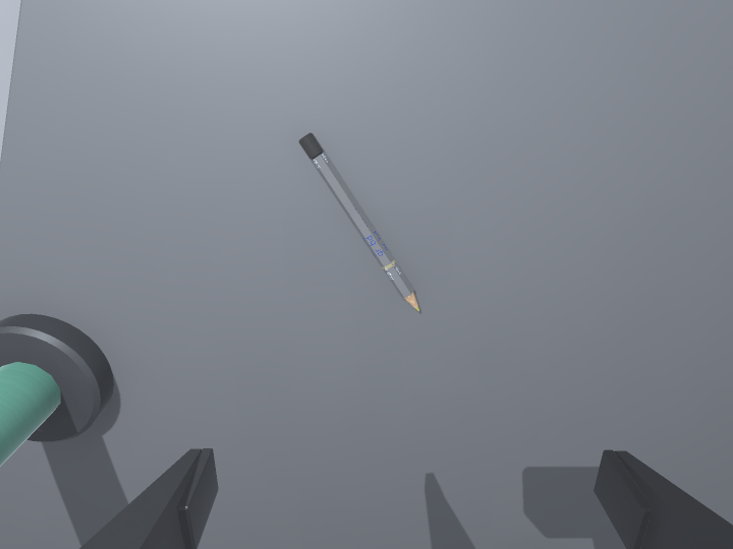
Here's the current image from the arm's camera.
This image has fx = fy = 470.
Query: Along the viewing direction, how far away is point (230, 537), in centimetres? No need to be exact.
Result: I'd estimate 38 cm.
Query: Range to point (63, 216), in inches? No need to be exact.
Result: Roughly 11 in from the viewpoint.
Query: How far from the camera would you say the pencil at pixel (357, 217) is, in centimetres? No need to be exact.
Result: I'd estimate 27 cm.
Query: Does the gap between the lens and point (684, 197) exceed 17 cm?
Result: Yes.
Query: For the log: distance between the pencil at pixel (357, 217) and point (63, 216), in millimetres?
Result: Straight line: 176 mm.
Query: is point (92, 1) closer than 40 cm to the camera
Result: Yes.
